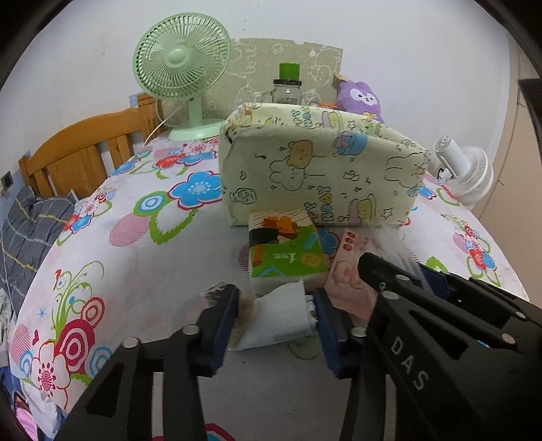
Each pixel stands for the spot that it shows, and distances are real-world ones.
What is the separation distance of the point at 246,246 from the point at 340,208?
3.74 inches

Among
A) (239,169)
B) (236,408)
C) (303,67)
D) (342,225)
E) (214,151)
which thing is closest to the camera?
(236,408)

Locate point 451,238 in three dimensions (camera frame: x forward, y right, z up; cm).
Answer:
(20.8, 24.3, -0.2)

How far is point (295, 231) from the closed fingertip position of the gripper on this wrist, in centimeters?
6.0

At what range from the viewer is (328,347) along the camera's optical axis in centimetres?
7.7

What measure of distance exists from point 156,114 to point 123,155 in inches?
8.07

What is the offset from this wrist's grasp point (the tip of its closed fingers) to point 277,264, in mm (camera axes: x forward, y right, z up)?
(13, 3, 16)

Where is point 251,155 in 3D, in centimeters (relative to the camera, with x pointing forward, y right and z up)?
(14.7, -1.6, 6.1)

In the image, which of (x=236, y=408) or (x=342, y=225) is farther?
(x=342, y=225)

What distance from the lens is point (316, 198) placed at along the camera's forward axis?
0.592ft

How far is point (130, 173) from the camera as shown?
30.6 centimetres

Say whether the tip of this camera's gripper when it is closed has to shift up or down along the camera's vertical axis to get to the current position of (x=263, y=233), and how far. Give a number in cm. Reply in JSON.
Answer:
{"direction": "up", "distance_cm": 3.8}

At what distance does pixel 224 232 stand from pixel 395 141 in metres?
0.222

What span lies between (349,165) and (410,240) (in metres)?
0.120

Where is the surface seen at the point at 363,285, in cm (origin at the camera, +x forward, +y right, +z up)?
(14.3, 6.7, -3.6)

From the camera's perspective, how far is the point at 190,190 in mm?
257

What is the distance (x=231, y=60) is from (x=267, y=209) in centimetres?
57.5

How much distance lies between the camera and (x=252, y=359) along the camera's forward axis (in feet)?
0.376

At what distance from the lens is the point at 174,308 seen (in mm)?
136

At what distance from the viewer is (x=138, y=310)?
0.130 metres

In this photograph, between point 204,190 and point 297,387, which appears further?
point 204,190

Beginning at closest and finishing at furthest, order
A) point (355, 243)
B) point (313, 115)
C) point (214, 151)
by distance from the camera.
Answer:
point (355, 243) → point (313, 115) → point (214, 151)

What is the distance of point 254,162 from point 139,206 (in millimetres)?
181

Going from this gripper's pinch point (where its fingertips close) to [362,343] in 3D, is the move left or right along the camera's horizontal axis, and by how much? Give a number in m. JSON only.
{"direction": "right", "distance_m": 0.033}

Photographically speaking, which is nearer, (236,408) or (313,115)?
(236,408)

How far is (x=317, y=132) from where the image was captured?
138 millimetres

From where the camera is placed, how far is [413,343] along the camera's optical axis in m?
0.043
